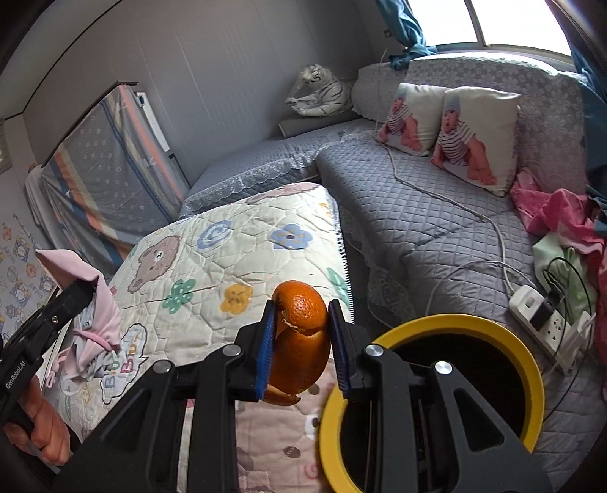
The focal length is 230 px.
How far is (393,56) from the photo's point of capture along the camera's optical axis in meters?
1.140

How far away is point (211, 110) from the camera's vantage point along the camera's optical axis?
1.855m

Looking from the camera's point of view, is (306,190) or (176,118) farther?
(176,118)

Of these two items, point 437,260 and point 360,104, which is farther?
point 360,104

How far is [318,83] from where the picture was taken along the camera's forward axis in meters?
1.652

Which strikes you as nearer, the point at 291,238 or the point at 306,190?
the point at 291,238

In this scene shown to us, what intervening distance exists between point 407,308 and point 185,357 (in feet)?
1.649

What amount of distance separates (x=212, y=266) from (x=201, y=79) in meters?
2.166

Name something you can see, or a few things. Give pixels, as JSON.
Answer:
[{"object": "bin", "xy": [531, 364]}]

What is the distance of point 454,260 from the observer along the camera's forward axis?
0.421 m

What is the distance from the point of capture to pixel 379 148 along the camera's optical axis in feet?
3.507

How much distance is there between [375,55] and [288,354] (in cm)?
261.6

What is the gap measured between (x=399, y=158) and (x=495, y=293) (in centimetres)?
75.9

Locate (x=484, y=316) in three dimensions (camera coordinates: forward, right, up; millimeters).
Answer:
(306, 320, -123)

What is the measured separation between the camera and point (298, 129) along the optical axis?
6.005 feet

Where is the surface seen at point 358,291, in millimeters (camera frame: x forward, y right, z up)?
(846, 205, -168)

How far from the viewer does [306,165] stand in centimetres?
134.0

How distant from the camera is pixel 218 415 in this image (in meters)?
0.049
